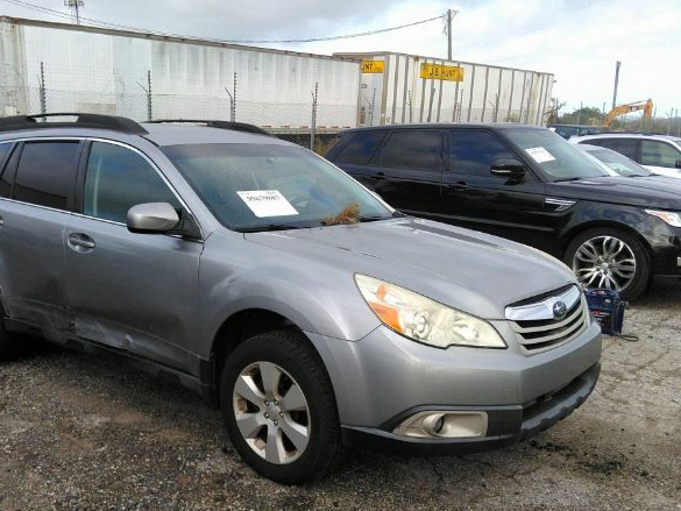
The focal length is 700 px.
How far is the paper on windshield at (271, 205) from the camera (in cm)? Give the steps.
Endpoints: (237, 192), (297, 214)
True size ≈ 35.3 cm
Apparent size = √((297 - 237)² + (214 - 192)²) = 64 px
Distance = focal length × true size / apparent size = 700 × 35.3 / 64 = 386.1 cm
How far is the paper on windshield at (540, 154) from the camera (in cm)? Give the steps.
Endpoints: (526, 148), (555, 160)
True size ≈ 32.8 cm
Apparent size = √((555 - 526)² + (160 - 148)²) = 31 px
Distance = focal length × true size / apparent size = 700 × 32.8 / 31 = 740.6 cm
